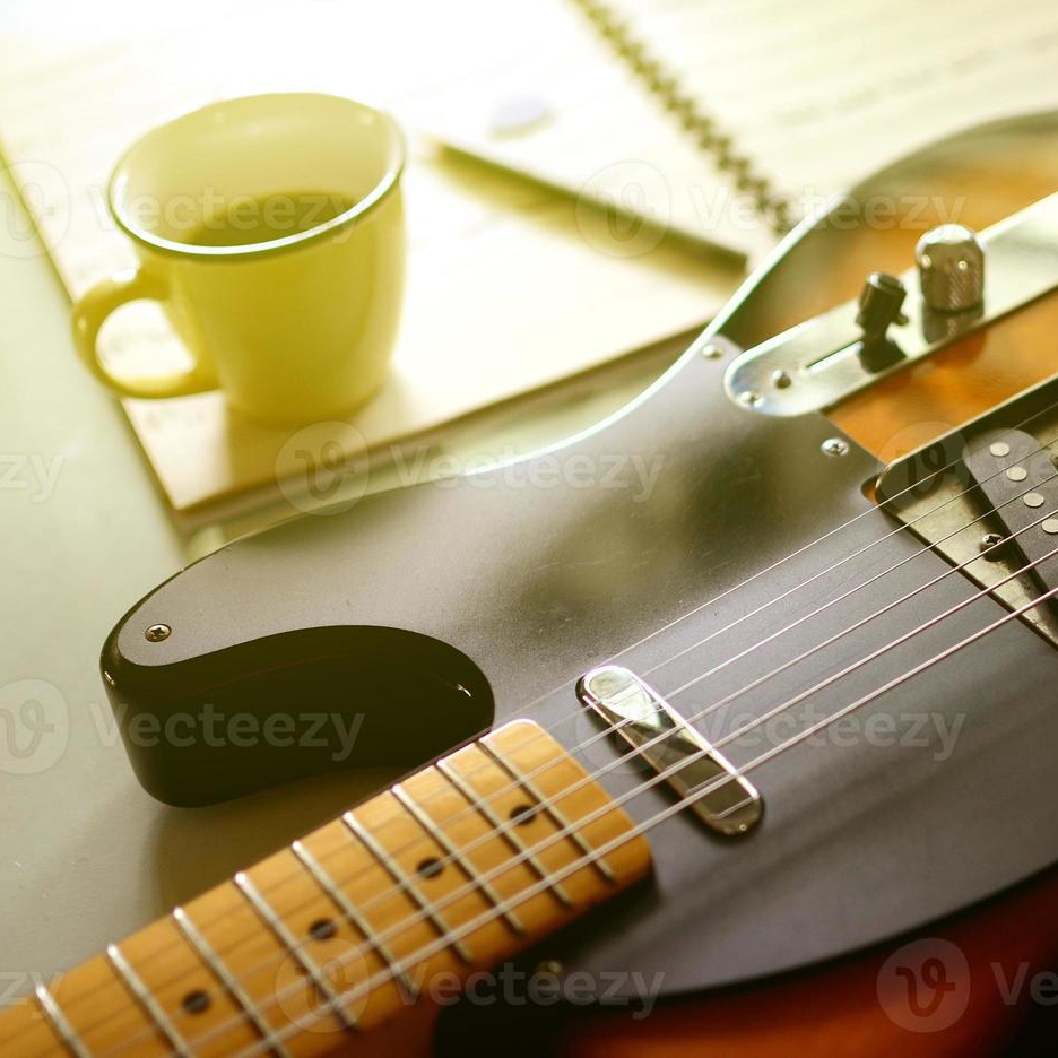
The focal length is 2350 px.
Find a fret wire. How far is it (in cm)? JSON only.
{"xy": [355, 919], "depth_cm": 48.6}
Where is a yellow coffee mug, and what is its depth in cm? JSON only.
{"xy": [263, 253], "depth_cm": 60.0}
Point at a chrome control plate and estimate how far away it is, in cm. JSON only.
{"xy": [922, 330], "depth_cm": 63.0}
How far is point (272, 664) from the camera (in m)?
0.547
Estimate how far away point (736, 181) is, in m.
0.727
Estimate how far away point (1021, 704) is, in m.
0.527
